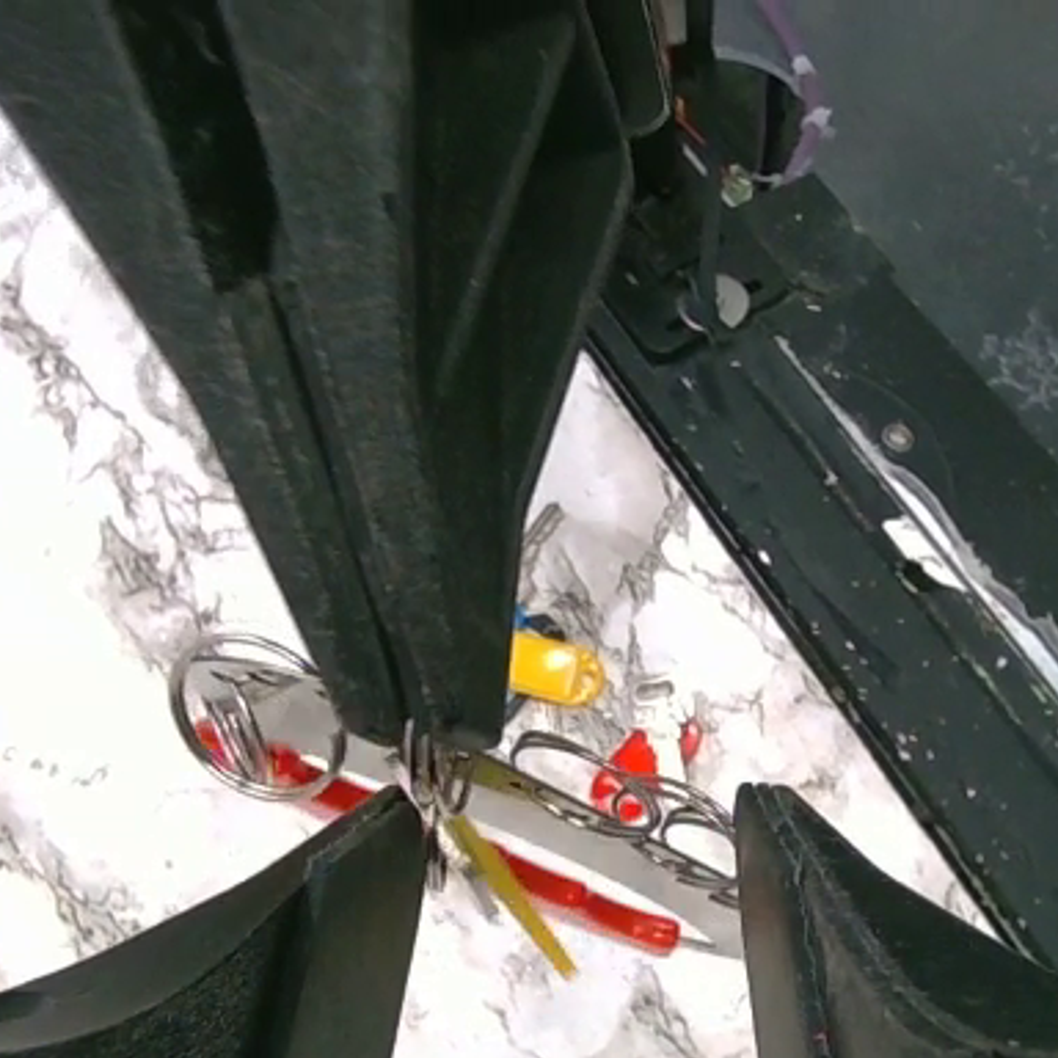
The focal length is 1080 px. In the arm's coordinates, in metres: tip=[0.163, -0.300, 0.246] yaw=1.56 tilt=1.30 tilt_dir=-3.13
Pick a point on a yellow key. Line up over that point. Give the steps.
Yellow key: pixel (555, 673)
Where the gripper would land: (654, 1017)
Offset right in the image ≈ -0.033 m
Offset up in the image ≈ 0.119 m
Image right, in the arm's axes = (cos(yaw), sin(yaw)) = (cos(1.56), sin(1.56)) = (0.011, 1.000)
Image up, in the arm's axes = (-sin(yaw), cos(yaw)) = (-1.000, 0.011)
Move = offset right × image right + offset up × image up = -0.033 × (0.011, 1.000) + 0.119 × (-1.000, 0.011) = (-0.119, -0.032) m
New position = tip + move = (0.163, -0.300) + (-0.119, -0.032) = (0.044, -0.332) m
Distance to move = √((-0.119)² + (-0.032)²) = 0.123 m
Already lined up (within 0.02 m)? 0.123 ≥ 0.02, so no
